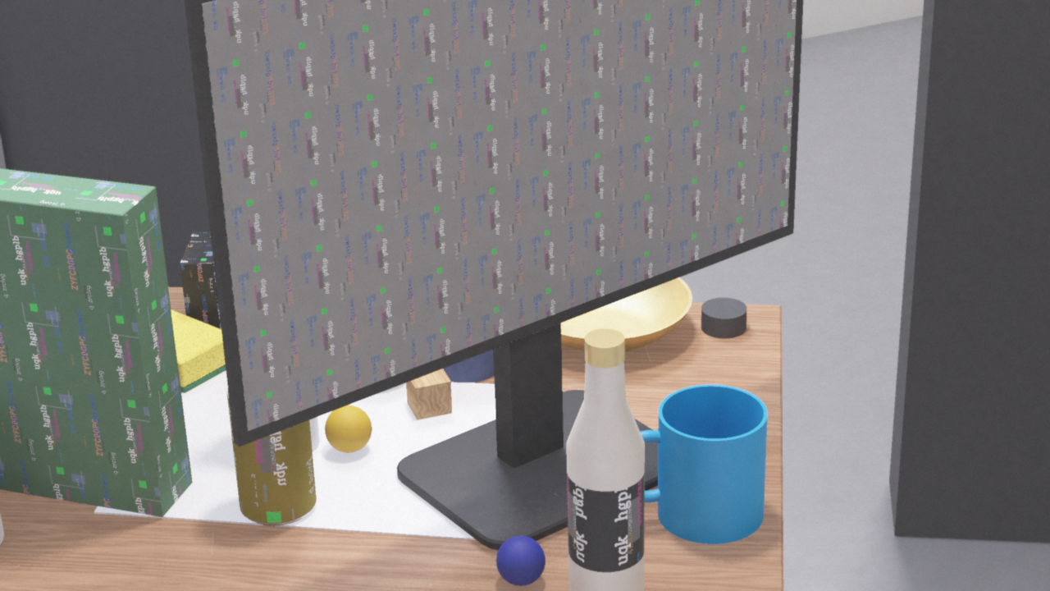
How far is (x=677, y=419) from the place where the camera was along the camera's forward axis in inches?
64.41

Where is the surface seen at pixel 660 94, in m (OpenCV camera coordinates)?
(0.114, -0.168, 1.621)

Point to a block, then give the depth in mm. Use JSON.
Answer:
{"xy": [430, 396], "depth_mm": 1779}

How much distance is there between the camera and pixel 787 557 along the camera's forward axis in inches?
116.56

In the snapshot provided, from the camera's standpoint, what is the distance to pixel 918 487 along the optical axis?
295.3 centimetres

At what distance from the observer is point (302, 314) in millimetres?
1474

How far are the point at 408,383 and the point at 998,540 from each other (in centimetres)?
148.3

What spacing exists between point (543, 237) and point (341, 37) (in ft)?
0.922

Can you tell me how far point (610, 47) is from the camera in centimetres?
156.8

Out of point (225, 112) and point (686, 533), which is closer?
point (225, 112)

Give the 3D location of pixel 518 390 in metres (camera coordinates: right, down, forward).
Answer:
(-0.006, 0.081, 1.659)

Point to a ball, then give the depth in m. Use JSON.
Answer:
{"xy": [520, 561], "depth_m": 1.534}

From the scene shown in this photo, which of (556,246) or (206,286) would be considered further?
(206,286)

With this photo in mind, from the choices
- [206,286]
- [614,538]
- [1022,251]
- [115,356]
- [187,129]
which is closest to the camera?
[614,538]

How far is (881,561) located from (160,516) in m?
1.564

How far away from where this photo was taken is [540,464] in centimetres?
169.6

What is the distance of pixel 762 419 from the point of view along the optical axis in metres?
1.603

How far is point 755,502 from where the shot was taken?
1602mm

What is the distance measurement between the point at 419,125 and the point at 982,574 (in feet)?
5.626
